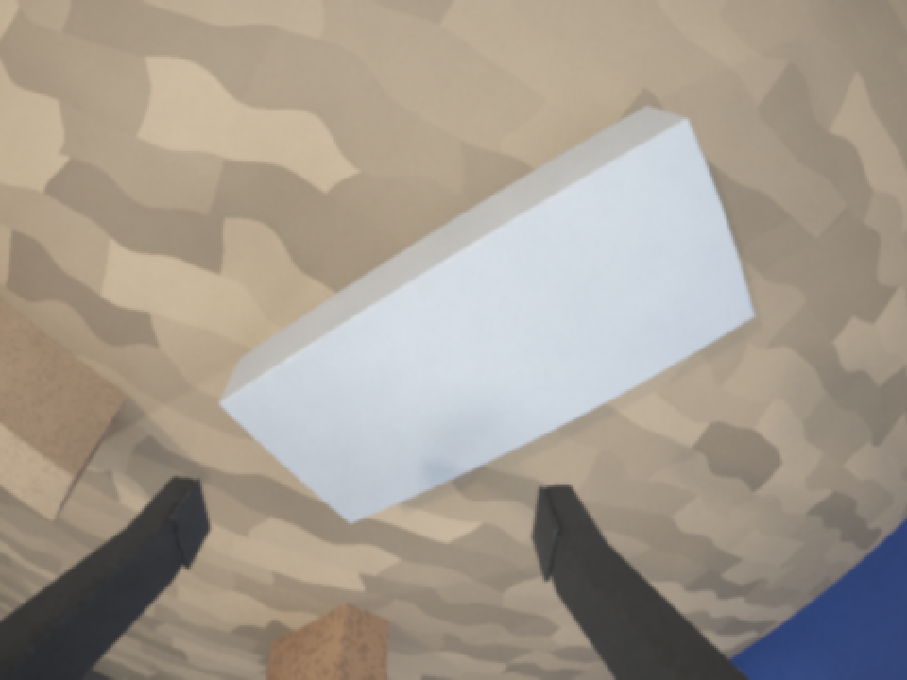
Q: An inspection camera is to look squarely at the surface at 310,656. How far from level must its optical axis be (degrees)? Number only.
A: 0
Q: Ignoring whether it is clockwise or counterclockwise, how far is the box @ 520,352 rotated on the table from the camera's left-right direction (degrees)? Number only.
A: 32
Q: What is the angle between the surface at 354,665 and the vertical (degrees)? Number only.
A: 0
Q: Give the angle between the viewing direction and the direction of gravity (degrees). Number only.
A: 31
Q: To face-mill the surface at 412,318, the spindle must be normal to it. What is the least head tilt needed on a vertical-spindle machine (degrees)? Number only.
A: 0
